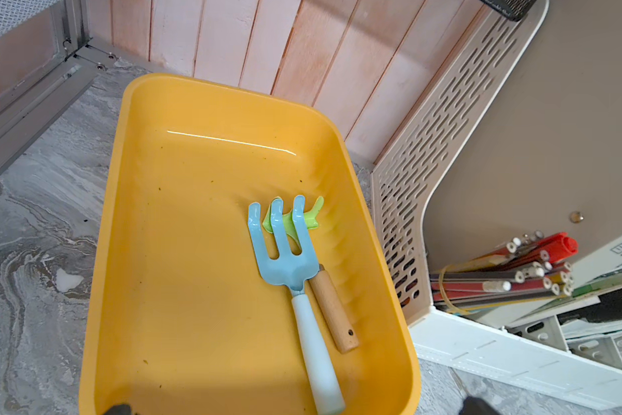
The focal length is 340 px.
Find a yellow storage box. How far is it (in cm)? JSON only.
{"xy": [188, 280], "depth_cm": 31.9}
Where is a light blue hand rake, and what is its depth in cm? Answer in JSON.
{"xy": [296, 260], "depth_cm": 35.6}
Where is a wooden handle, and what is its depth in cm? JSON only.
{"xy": [335, 313], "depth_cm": 33.4}
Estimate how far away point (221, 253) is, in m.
0.35
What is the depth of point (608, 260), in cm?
22.6
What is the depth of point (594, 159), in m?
0.23
